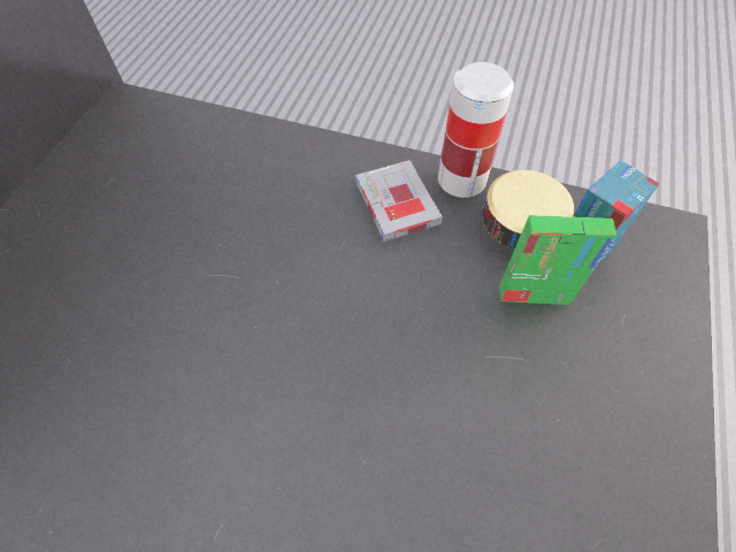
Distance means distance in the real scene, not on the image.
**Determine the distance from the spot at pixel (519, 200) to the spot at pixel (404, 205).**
11.5 centimeters.

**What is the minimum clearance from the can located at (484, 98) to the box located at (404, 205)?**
1.9 centimeters.

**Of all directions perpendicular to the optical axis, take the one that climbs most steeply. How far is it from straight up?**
58°.

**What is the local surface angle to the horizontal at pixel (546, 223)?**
0°.

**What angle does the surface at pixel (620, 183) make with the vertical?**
90°.

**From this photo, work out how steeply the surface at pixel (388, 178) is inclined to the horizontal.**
0°.

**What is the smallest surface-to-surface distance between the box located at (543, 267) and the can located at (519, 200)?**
3.9 centimeters.

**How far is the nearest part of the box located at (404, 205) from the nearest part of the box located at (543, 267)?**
9.0 centimeters.

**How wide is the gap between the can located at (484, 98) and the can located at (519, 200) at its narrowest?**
1.1 centimeters.

